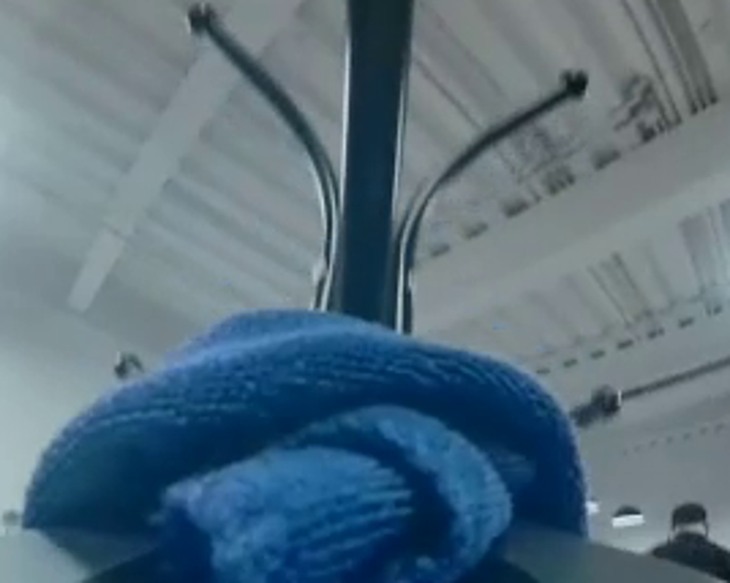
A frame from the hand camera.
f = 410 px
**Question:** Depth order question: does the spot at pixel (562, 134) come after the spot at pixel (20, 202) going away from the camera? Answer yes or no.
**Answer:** no

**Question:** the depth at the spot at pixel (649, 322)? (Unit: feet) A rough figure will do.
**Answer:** approx. 9 ft

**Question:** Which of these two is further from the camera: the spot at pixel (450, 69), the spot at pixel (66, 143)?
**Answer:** the spot at pixel (66, 143)

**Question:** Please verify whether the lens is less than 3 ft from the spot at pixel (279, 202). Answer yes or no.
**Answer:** no

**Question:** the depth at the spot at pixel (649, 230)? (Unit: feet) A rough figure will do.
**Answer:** approx. 5 ft

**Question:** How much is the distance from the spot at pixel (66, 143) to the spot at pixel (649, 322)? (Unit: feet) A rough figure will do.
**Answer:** approx. 13 ft

